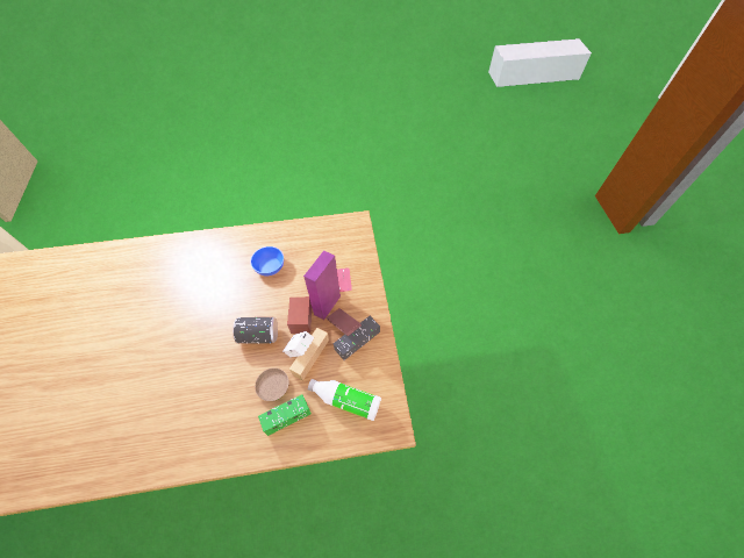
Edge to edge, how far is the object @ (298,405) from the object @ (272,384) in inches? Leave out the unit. 1.1
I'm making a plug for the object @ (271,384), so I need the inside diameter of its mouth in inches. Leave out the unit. 3.5
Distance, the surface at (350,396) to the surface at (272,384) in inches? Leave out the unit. 8.9
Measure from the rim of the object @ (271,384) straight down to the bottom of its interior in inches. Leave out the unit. 0.5
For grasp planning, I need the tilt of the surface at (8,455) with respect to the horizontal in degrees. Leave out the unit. 0
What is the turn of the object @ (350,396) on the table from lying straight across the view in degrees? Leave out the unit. 20
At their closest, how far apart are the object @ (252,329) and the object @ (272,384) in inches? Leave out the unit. 2.7
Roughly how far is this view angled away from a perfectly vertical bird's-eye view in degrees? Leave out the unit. 33
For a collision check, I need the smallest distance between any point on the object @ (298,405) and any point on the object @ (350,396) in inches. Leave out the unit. 0.8
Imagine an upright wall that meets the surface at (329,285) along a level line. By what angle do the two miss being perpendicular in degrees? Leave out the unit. 90
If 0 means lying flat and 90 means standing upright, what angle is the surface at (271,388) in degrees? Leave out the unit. 0
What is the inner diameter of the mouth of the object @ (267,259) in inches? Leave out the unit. 3.9
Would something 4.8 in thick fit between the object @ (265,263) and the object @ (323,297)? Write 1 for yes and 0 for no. 1
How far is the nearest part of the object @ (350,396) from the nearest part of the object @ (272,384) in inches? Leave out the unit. 2.3
